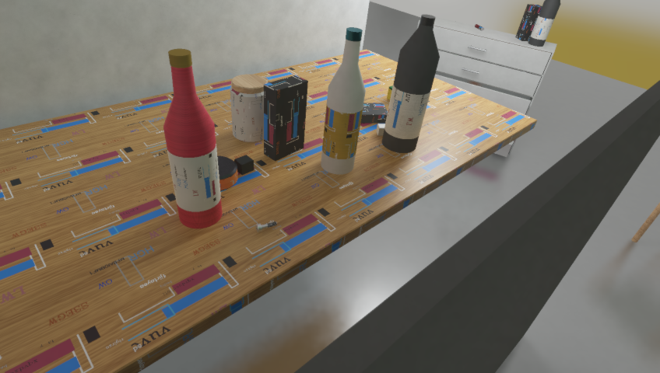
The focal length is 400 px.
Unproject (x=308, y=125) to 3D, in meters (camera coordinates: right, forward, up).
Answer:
(-0.057, 1.047, 0.162)

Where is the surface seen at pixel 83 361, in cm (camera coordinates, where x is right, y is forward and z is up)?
(-30.9, 49.6, -22.0)

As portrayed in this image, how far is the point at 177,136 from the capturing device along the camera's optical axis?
0.590m

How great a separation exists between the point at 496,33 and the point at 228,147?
7.195 feet

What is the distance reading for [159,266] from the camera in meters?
0.627

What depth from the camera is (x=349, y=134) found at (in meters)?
0.822

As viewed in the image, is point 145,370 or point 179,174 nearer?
point 179,174

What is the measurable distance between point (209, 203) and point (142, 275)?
0.154 meters

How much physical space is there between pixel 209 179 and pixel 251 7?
0.764m

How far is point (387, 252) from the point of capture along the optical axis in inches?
72.48

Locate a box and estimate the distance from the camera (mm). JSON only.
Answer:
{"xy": [373, 113], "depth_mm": 1085}

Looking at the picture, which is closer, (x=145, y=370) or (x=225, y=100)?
(x=225, y=100)

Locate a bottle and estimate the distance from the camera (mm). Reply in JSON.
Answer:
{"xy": [344, 109], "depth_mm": 785}

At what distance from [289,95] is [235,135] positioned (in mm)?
196

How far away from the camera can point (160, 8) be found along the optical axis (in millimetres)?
1027

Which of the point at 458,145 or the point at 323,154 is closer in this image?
the point at 323,154

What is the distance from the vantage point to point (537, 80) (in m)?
2.380

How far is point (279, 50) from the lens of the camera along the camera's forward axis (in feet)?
4.434

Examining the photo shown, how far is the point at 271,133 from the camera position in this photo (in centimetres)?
86.2
